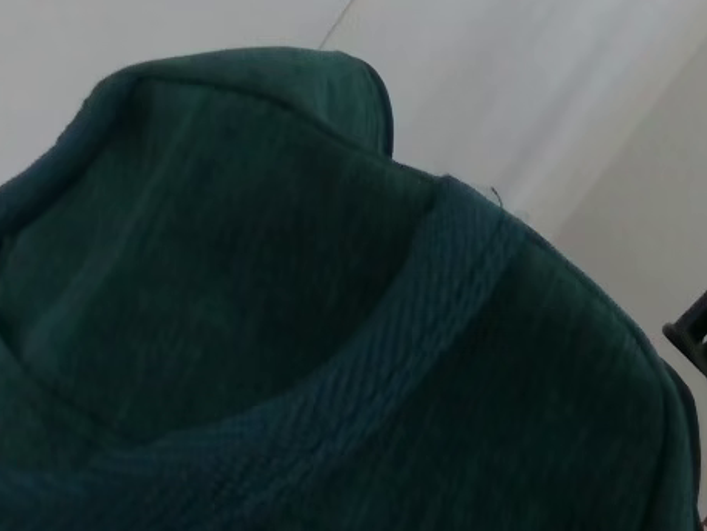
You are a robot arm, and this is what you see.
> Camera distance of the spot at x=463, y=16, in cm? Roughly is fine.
Estimated at 81 cm.
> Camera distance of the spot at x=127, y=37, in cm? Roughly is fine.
Estimated at 51 cm.
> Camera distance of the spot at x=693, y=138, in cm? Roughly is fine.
Estimated at 162 cm.
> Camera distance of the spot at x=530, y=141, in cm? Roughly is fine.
Estimated at 118 cm.
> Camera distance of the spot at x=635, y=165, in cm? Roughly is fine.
Estimated at 164 cm.
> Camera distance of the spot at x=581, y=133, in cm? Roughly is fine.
Estimated at 134 cm.
